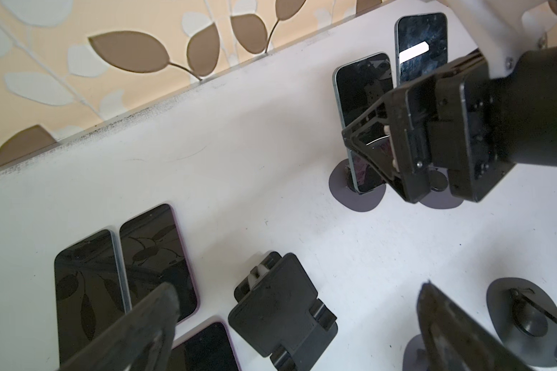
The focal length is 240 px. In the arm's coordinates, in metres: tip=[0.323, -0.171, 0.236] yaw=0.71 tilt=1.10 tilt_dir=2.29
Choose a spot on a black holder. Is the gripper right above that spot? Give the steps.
Black holder: at (280, 318)
Spot straight below the gripper: (298, 324)
Offset right in the image ≈ -0.016 m
Offset up in the image ≈ 0.003 m
Image right, in the arm's axes = (cos(yaw), sin(yaw)) = (cos(0.71), sin(0.71)) = (0.758, 0.652)
Image up, in the arm's axes = (-sin(yaw), cos(yaw)) = (-0.652, 0.758)
Move = offset right × image right + offset up × image up = -0.016 × (0.758, 0.652) + 0.003 × (-0.652, 0.758) = (-0.014, -0.008) m
New position = tip + move = (0.323, -0.171) + (-0.014, -0.008) = (0.309, -0.179) m
Length of the move = √((-0.014)² + (-0.008)²) = 0.016 m
Lined up (within 0.02 m)? 0.016 < 0.02, so yes
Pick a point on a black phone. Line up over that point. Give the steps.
Black phone: at (419, 30)
Spot straight below the gripper: (298, 324)
Offset right in the image ≈ 0.158 m
Offset up in the image ≈ 0.294 m
Image right, in the arm's axes = (cos(yaw), sin(yaw)) = (cos(0.71), sin(0.71)) = (0.758, 0.652)
Image up, in the arm's axes = (-sin(yaw), cos(yaw)) = (-0.652, 0.758)
Move = offset right × image right + offset up × image up = 0.158 × (0.758, 0.652) + 0.294 × (-0.652, 0.758) = (-0.072, 0.326) m
New position = tip + move = (0.323, -0.171) + (-0.072, 0.326) = (0.251, 0.155) m
Length of the move = √((-0.072)² + 0.326²) = 0.334 m
Lined up already (within 0.02 m)? 0.334 ≥ 0.02, so no
